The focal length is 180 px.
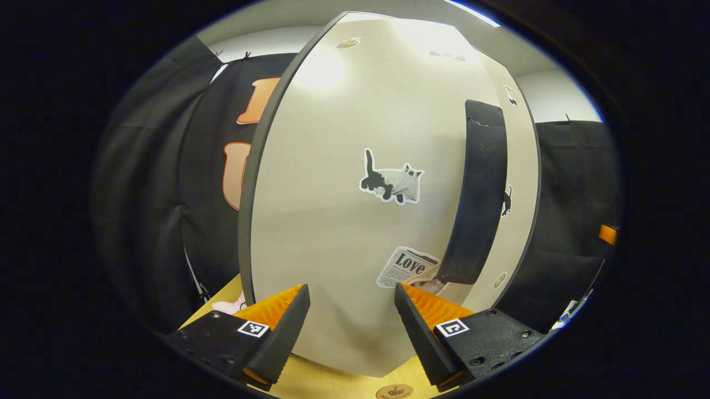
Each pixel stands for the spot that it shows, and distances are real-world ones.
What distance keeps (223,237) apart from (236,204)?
0.616 feet

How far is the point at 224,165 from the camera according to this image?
567mm

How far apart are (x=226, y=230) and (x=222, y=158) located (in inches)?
13.54

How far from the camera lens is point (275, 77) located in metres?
0.557

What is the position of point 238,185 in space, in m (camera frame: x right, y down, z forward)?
(-0.447, -0.070, 0.583)

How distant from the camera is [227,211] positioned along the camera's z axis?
1.941 feet

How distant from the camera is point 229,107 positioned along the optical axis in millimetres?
539

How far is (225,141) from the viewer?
555mm

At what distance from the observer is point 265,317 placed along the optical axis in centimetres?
7.9

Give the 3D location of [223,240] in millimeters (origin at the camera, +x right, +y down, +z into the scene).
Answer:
(-563, 188, 600)

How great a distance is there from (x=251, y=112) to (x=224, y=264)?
2.520 feet

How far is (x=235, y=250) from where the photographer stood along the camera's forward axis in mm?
613

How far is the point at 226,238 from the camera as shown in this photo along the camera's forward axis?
1.972ft

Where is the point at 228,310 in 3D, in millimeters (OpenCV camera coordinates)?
(-319, 313, 282)

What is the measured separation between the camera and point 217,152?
0.556 metres
